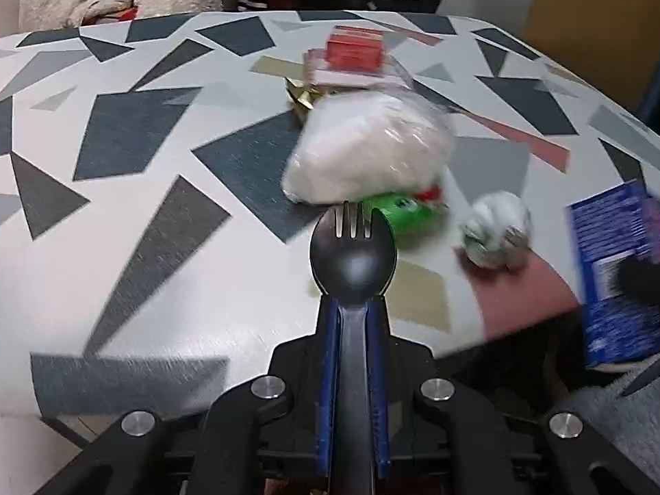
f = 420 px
Q1. Tell me how long the white plastic bag at pixel (369,143) is, end to end. (Unit: cm) Roughly is fine.
A1. ~10 cm

Q2. How wide must the gripper open to fit around the white plastic bag at pixel (369,143), in cm? Roughly is fine.
A2. ~7 cm

